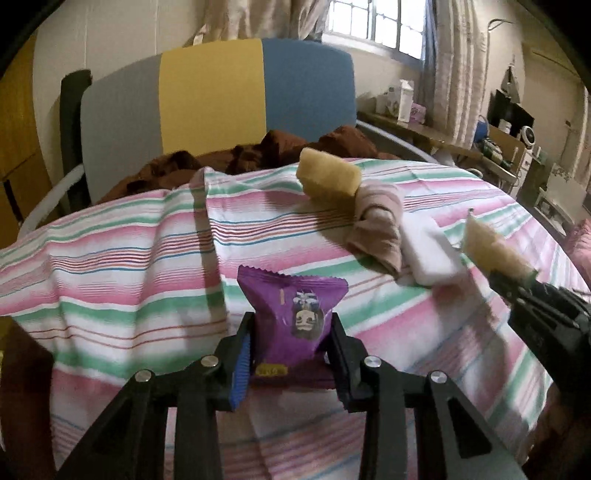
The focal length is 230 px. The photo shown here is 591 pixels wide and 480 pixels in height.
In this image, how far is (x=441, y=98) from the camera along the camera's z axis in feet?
2.844

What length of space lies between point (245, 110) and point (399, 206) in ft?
2.282

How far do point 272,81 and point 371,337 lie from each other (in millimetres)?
837

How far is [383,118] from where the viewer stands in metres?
0.902

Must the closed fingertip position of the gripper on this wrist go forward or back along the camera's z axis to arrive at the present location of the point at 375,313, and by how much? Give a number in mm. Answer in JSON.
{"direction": "forward", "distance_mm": 22}

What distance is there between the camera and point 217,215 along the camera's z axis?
210 mm

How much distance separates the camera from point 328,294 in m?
0.107

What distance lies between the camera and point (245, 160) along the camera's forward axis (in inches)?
23.09

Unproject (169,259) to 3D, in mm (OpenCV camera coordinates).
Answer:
(-104, 2, 175)

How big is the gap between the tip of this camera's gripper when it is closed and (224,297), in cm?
4.6

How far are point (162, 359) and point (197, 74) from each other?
84.4cm

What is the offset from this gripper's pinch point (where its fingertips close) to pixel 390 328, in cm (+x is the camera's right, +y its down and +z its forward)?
(7.1, 1.5, 1.3)

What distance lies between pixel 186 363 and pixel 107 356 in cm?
6.7

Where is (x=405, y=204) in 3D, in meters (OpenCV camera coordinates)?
(0.156, -0.072, 0.275)

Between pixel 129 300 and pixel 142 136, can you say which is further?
pixel 142 136

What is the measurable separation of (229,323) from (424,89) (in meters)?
1.649

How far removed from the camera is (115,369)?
0.105 meters

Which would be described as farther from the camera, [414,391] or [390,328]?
[390,328]

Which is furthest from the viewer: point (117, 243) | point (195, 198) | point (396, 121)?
point (396, 121)

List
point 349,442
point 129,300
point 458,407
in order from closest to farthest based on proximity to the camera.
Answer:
point 458,407 < point 349,442 < point 129,300

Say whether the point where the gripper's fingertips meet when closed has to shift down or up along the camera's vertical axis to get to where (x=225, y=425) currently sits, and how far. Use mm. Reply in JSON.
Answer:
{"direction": "down", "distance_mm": 52}

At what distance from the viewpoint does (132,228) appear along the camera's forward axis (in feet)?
0.703

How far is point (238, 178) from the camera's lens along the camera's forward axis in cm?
26.7

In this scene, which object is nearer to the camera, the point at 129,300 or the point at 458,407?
the point at 458,407

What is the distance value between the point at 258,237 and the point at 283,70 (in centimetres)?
76.9

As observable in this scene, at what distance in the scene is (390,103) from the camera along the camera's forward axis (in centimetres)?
91.4

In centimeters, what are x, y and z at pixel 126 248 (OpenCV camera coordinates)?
(-17.0, -0.9, 19.0)
